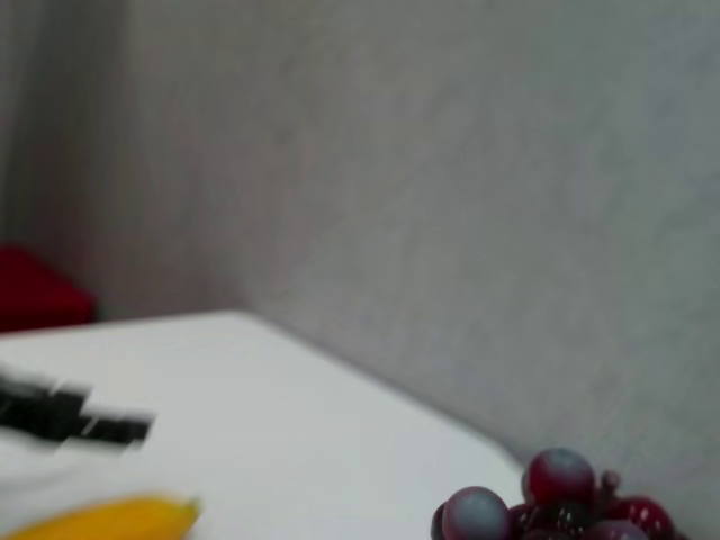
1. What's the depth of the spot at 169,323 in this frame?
0.846 meters
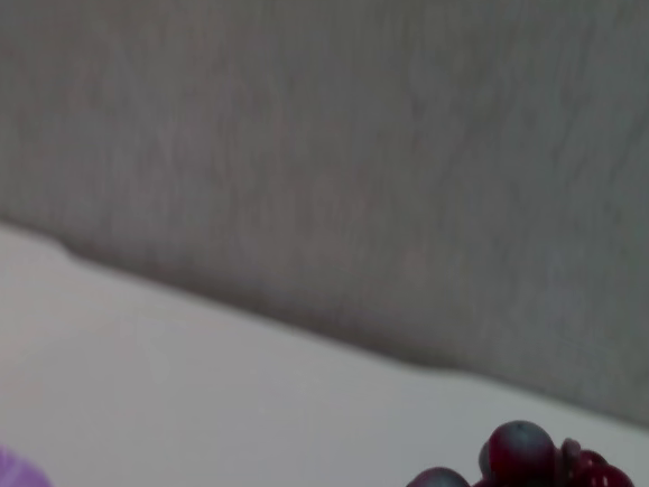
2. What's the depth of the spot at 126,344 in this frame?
0.521 meters
